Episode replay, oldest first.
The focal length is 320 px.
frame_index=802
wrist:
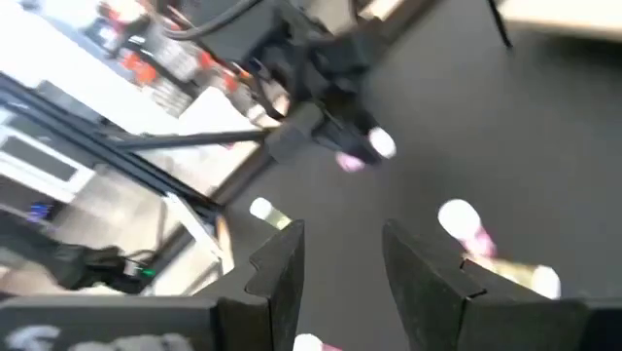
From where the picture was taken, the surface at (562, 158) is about 27.7 centimeters away.
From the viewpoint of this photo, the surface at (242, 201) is 60.5 centimeters away.
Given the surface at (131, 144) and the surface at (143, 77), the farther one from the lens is the surface at (143, 77).
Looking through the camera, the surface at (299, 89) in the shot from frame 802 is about 29.8 centimeters away.
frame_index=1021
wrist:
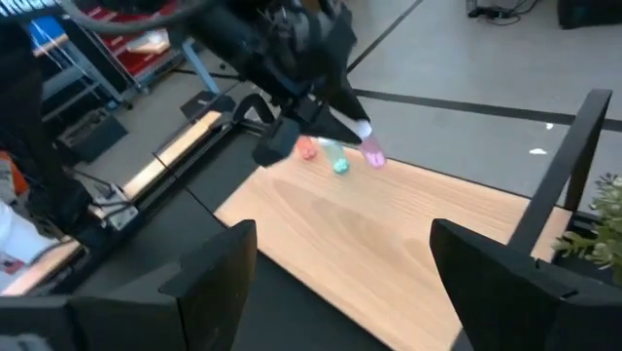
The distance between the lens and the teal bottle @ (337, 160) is 44.9 centimeters.
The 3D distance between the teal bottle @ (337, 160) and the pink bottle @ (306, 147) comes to 6.7 centimeters.
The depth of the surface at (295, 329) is 36.3 centimeters.
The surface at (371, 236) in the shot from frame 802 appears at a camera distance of 36.5 centimeters.
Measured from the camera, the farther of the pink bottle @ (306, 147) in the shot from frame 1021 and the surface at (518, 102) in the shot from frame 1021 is the surface at (518, 102) in the shot from frame 1021.
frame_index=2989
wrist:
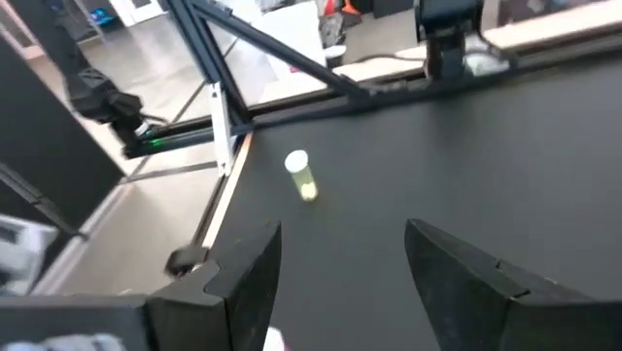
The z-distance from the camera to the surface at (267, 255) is 8.4 centimeters.
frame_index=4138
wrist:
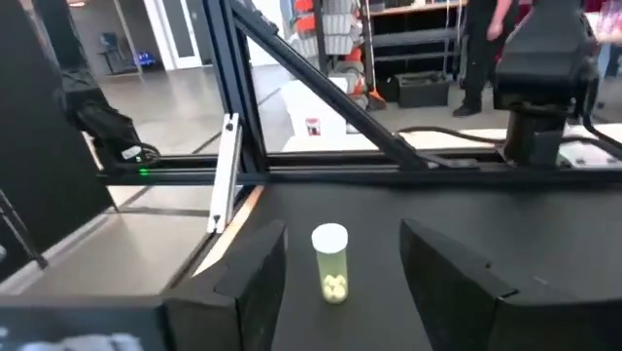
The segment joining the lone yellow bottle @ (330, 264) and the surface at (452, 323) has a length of 16.9 centimeters.
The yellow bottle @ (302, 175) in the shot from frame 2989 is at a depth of 37.8 centimeters.
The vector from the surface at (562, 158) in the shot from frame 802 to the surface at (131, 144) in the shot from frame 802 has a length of 57.3 centimeters.
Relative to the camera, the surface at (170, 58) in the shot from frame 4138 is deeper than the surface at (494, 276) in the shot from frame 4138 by 502.8 centimeters.
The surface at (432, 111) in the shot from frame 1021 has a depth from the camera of 179.5 centimeters.
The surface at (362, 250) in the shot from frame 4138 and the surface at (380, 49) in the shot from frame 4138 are 376.3 centimeters apart.
